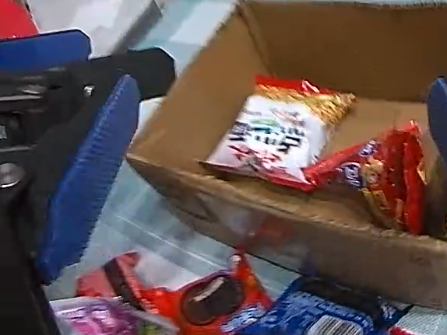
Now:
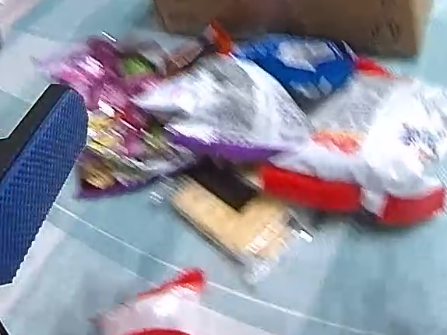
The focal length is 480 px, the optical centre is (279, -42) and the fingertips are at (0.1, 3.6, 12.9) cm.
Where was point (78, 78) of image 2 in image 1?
[95, 328]
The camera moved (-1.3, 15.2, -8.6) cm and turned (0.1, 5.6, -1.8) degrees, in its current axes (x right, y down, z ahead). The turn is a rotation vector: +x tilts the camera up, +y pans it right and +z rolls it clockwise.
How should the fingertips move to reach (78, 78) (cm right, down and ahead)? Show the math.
Match in image 1: (95, 328)
Lens distortion: too large to triangulate
Depth by eye ≈ 28.5 cm
Right of the camera ≈ -13.1 cm
Down from the camera ≈ 7.9 cm
From the fingertips = (right, down, depth) - fingertips = (-13.1, 7.9, 28.5) - (0.1, 3.6, 12.9) = (-13.2, 4.3, 15.6) cm
Between the fingers? no
